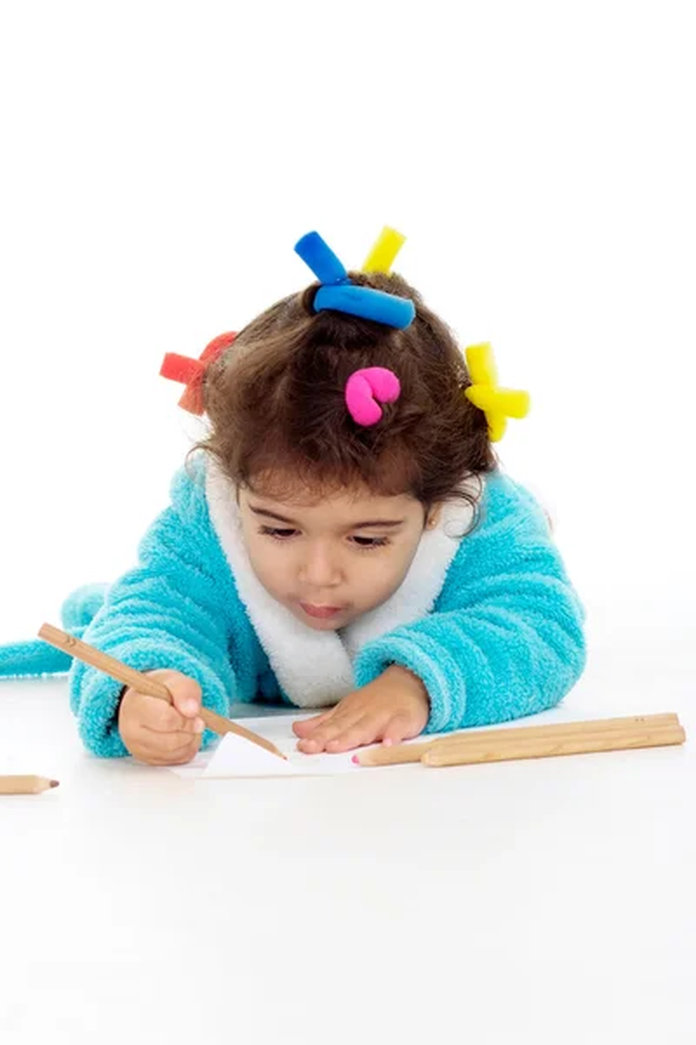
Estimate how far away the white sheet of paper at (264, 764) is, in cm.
149.3
